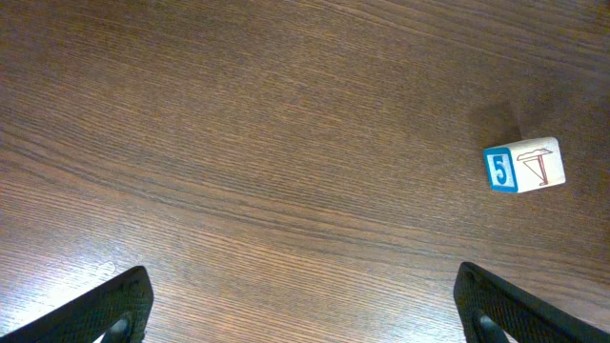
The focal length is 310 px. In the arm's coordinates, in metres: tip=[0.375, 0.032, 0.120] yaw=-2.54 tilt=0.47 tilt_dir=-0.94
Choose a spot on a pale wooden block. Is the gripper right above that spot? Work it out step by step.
Pale wooden block: at (524, 163)
Where the gripper would land: (306, 221)
Offset right in the picture: about 0.137 m
Offset up in the picture: about 0.042 m
Picture right, in the arm's axes = (cos(yaw), sin(yaw)) = (cos(-2.54), sin(-2.54)) = (-0.824, -0.566)
Picture up, in the arm's axes = (-sin(yaw), cos(yaw)) = (0.566, -0.824)
Move = offset right * picture right + offset up * picture up = 0.137 * (-0.824, -0.566) + 0.042 * (0.566, -0.824) = (-0.089, -0.112) m
New position = tip + move = (0.375, 0.032) + (-0.089, -0.112) = (0.286, -0.080) m
Distance to move = sqrt((-0.089)^2 + (-0.112)^2) = 0.143 m
Lined up (within 0.02 m)? 0.143 >= 0.02, so no
